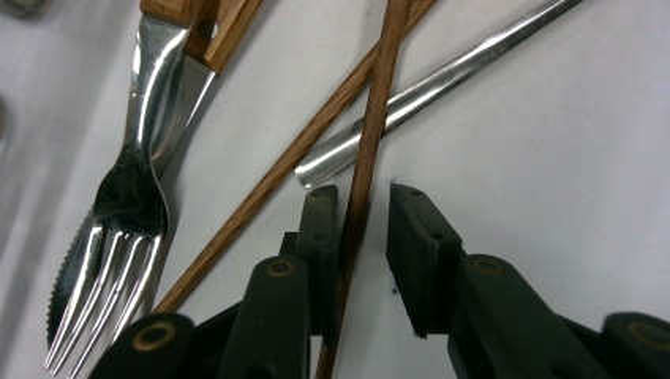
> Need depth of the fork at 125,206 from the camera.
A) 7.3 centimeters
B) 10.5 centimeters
B) 10.5 centimeters
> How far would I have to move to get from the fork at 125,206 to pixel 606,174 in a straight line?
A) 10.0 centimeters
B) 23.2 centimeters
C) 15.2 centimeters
C) 15.2 centimeters
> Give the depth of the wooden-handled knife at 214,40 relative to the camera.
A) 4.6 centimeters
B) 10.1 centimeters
B) 10.1 centimeters
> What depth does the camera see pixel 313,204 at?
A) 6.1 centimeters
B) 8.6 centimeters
B) 8.6 centimeters
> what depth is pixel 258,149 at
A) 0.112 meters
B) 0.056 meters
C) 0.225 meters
A) 0.112 meters
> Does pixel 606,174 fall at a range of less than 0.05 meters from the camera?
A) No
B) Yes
A) No
